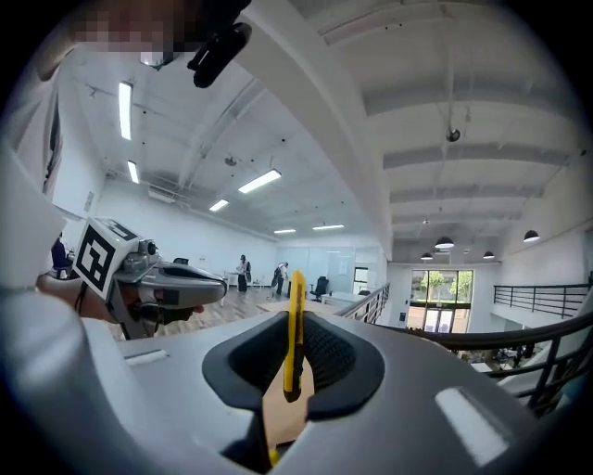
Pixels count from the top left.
What depth would a depth sensor at the camera report for the surface at (268, 240)? Use metres.
6.64
What's the camera's distance to the surface at (326, 193)? Use metres.
4.23
Distance of the surface at (209, 173) from the lens? Use metres.
3.48
dist the surface at (326, 193) to the surface at (256, 138)? Use metres.
2.61
